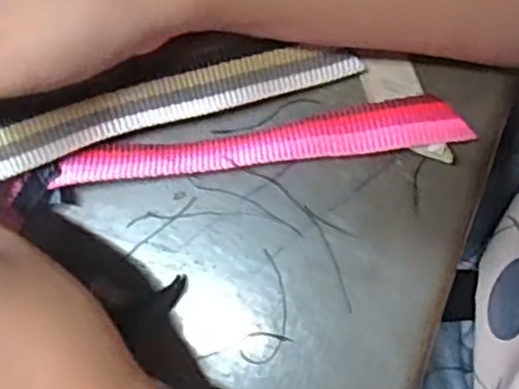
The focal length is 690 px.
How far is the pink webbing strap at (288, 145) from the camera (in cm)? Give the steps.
Endpoints: (48, 178), (462, 118)
True size: about 18.8 cm
Size in pixels = sqrt((462 - 48)^2 + (178 - 118)^2) = 418 px
Distance from the camera = focal length * true size / size in pixels = 690 * 18.8 / 418 = 31.0 cm
